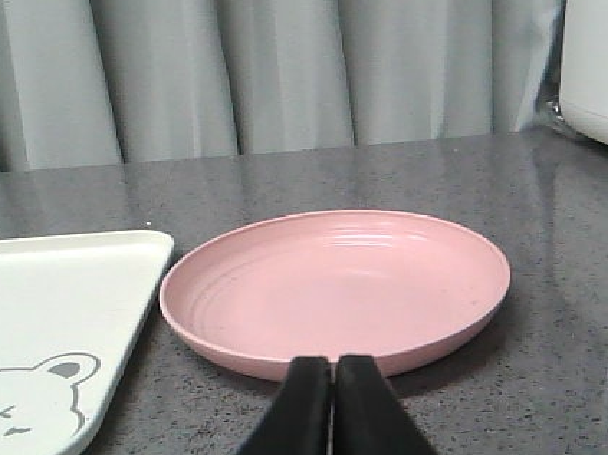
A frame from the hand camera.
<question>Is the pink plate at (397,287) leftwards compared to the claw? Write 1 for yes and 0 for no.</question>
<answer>0</answer>
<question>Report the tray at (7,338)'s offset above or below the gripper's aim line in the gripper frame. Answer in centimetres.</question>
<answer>13.3 centimetres down</answer>
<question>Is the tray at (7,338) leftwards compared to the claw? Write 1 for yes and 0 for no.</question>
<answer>1</answer>
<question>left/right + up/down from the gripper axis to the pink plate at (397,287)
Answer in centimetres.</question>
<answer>4.1 centimetres to the right and 11.6 centimetres down</answer>
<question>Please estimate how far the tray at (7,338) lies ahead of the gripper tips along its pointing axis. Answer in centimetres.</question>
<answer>About 26.2 centimetres</answer>
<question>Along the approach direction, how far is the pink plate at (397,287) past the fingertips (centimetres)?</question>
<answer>About 29.0 centimetres</answer>
